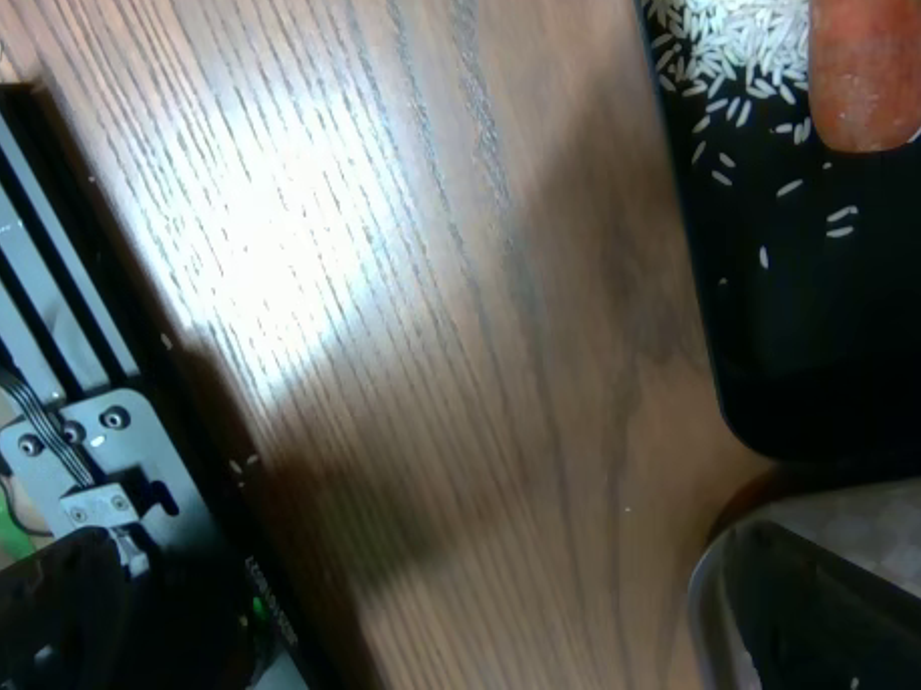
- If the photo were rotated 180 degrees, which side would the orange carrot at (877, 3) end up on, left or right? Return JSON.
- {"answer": "left"}
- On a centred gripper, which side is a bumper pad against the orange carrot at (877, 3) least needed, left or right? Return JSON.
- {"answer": "left"}
